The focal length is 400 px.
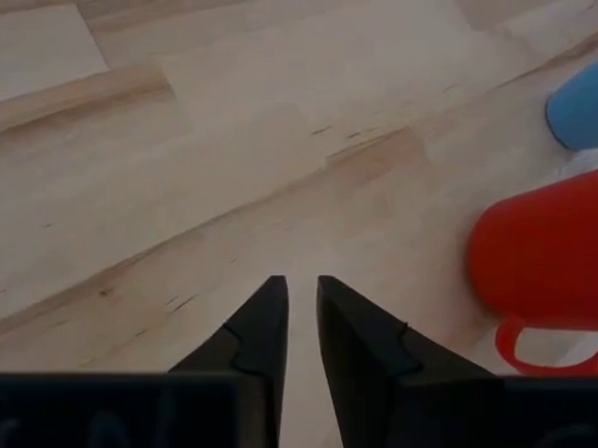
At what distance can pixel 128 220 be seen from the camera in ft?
0.624

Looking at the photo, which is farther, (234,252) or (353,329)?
(234,252)

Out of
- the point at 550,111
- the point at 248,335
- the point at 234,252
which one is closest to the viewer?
the point at 248,335

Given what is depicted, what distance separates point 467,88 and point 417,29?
0.057 m

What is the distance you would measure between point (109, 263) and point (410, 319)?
0.170 m

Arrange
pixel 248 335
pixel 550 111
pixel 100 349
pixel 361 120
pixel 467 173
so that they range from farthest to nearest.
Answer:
pixel 550 111, pixel 467 173, pixel 361 120, pixel 100 349, pixel 248 335

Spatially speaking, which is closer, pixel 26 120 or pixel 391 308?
pixel 26 120

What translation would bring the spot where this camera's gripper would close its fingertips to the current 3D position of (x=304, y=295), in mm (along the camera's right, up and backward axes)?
(1, -19, -109)

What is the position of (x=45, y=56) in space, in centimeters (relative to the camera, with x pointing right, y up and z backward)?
(-12.6, 8.4, -19.1)

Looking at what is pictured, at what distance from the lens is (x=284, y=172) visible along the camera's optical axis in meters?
0.230

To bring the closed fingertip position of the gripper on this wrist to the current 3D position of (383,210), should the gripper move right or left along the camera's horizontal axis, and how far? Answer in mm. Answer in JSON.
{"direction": "right", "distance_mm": 49}

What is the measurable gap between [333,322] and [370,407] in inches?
0.83

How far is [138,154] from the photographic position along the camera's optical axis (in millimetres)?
199

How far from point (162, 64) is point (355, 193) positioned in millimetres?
132

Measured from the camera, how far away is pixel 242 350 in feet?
0.213

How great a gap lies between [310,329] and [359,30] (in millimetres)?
200

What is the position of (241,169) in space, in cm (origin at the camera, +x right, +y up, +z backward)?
(-3.2, 3.0, -22.0)

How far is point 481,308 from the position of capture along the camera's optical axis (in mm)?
265

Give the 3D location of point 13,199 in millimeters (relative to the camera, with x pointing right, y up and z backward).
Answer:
(-129, 11, -172)

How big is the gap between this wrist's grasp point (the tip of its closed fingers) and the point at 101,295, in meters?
0.116

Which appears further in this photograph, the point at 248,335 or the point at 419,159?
the point at 419,159

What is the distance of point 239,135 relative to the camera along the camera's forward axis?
22.4 centimetres

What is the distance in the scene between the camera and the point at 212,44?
230 millimetres

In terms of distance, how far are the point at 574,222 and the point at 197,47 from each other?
214 mm

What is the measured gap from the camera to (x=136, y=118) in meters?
0.202

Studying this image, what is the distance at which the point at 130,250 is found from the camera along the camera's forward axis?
0.615 ft

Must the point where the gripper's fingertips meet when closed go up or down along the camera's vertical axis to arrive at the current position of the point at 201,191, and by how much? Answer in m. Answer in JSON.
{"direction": "up", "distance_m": 0.037}
